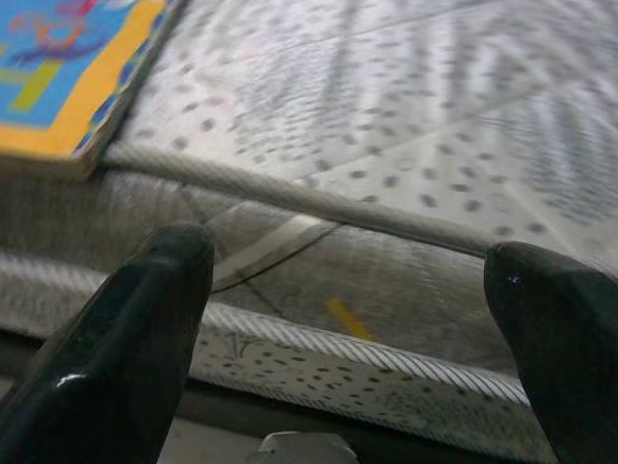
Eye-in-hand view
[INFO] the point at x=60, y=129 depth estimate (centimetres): 18.7
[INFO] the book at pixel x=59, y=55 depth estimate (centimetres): 21.9
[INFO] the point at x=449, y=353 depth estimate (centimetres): 21.1
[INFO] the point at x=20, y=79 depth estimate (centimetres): 20.3
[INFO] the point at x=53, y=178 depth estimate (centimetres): 19.4
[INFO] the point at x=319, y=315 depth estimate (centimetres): 21.2
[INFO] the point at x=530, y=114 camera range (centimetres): 25.1
